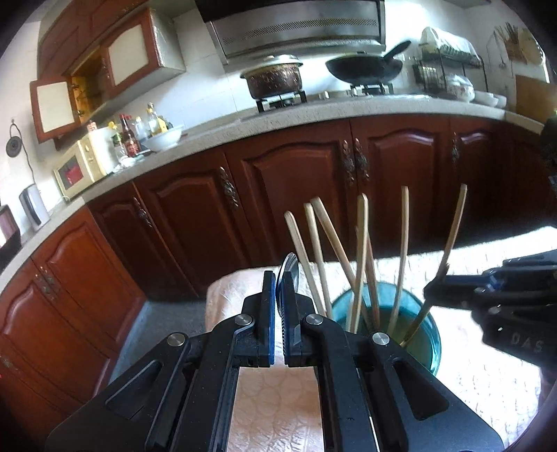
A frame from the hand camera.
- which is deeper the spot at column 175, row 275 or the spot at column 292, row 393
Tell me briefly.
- The spot at column 175, row 275 is more distant.
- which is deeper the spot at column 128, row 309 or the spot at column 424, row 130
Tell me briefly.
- The spot at column 128, row 309 is more distant.
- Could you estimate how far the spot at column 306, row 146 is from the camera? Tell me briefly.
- Depth: 60.9 cm.
